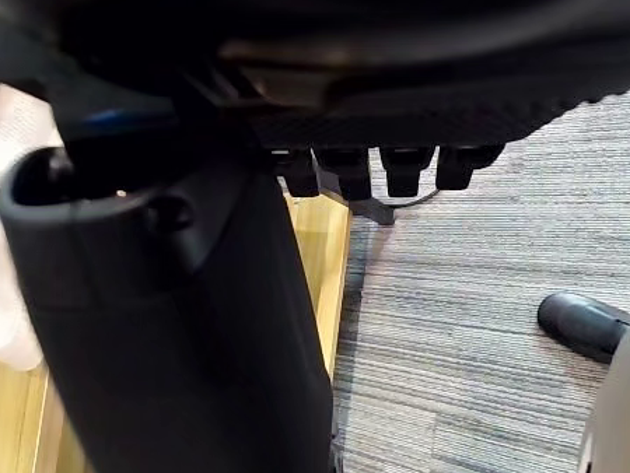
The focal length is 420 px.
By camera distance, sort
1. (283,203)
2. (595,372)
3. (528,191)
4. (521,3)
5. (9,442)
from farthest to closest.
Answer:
1. (528,191)
2. (595,372)
3. (9,442)
4. (283,203)
5. (521,3)

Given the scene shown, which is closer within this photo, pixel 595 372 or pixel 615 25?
pixel 615 25

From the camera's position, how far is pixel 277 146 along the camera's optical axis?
0.069 m

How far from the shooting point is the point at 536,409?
1.637 feet

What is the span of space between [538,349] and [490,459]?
0.159 m

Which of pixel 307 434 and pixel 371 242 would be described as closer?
pixel 307 434

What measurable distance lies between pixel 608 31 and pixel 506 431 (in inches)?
23.11

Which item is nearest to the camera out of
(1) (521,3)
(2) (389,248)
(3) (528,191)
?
(1) (521,3)

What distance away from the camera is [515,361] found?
522 millimetres

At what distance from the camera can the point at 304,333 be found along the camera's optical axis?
63 mm

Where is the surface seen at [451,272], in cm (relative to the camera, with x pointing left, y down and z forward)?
(-19.9, 5.2, 59.1)

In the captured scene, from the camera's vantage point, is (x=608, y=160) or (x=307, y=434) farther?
(x=608, y=160)

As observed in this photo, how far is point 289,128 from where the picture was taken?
63 mm

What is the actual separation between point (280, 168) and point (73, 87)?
4.9cm

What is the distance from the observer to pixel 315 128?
63 millimetres

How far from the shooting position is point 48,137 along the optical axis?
0.840ft

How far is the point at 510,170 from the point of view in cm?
57.3

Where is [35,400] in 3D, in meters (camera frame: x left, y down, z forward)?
(0.172, 0.103, 0.274)

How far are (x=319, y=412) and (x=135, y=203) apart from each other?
1.64 inches

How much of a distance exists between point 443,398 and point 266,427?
22.72 inches

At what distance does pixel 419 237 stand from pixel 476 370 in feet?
0.686

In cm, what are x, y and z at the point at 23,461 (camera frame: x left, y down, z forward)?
(18.0, 14.0, 27.2)

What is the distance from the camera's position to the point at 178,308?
0.047 meters
